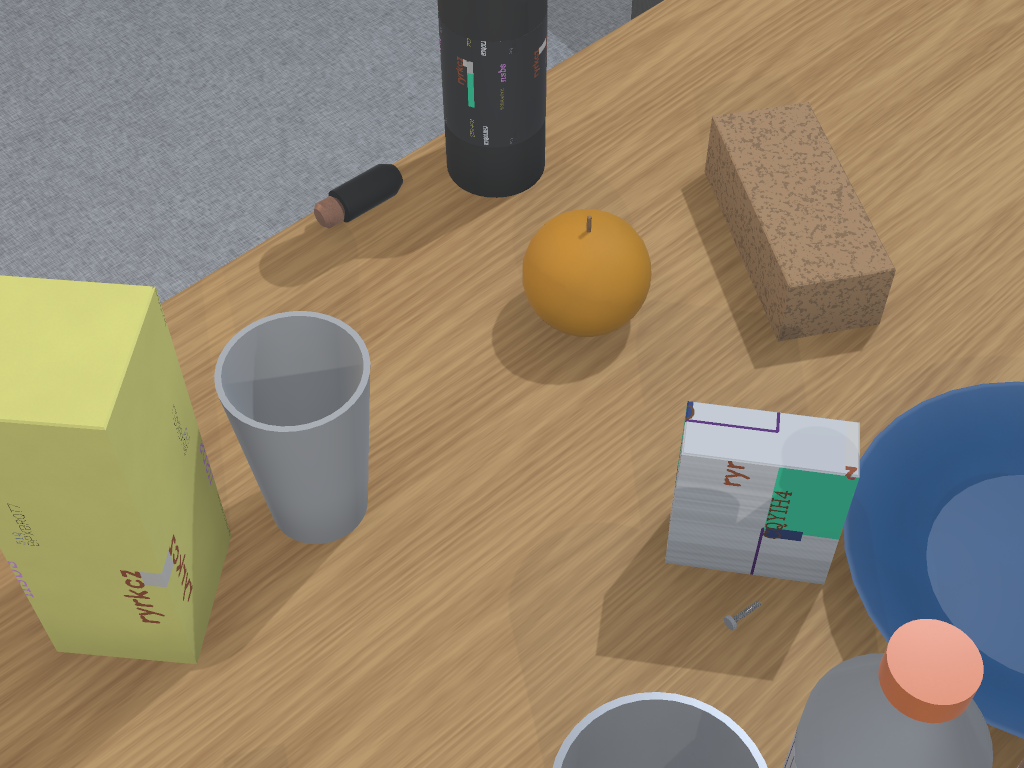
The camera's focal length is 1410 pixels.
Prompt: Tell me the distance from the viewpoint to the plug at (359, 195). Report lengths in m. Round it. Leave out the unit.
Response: 0.82

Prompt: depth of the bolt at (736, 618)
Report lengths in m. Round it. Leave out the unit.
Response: 0.66

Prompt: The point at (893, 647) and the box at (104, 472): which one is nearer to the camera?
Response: point at (893, 647)

